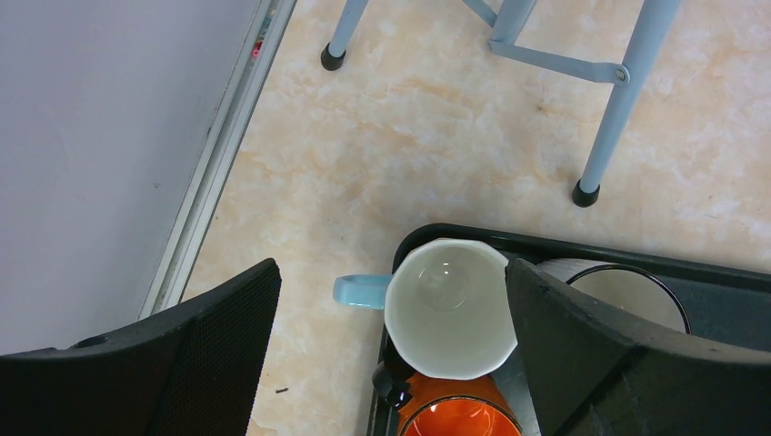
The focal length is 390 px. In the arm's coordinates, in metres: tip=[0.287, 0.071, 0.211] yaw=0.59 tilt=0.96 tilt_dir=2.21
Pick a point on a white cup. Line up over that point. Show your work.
White cup: at (443, 299)
Going straight down, the gripper lands at: (401, 263)
Error right in the image ≈ 0.031 m
Error up in the image ≈ -0.033 m
Image right, in the arm's axes = (cos(yaw), sin(yaw)) = (cos(0.59), sin(0.59)) = (0.831, 0.556)
Image up, in the arm's axes = (-sin(yaw), cos(yaw)) = (-0.556, 0.831)
Move = error right × image right + error up × image up = 0.031 × (0.831, 0.556) + (-0.033) × (-0.556, 0.831) = (0.044, -0.010) m
Target = tip + move = (0.287, 0.071) + (0.044, -0.010) = (0.331, 0.061) m
Length of the move = √(0.044² + (-0.010)²) = 0.045 m
Lined up before the move (within 0.02 m)? 0.045 ≥ 0.02, so no
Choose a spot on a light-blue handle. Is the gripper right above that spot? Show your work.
Light-blue handle: at (360, 290)
Going straight down, the gripper lands at: (401, 263)
Error right in the image ≈ -0.026 m
Error up in the image ≈ -0.017 m
Image right, in the arm's axes = (cos(yaw), sin(yaw)) = (cos(0.59), sin(0.59)) = (0.831, 0.556)
Image up, in the arm's axes = (-sin(yaw), cos(yaw)) = (-0.556, 0.831)
Move = error right × image right + error up × image up = -0.026 × (0.831, 0.556) + (-0.017) × (-0.556, 0.831) = (-0.012, -0.029) m
Target = tip + move = (0.287, 0.071) + (-0.012, -0.029) = (0.275, 0.042) m
Length of the move = √((-0.012)² + (-0.029)²) = 0.031 m
Lined up (within 0.02 m)? 0.031 ≥ 0.02, so no
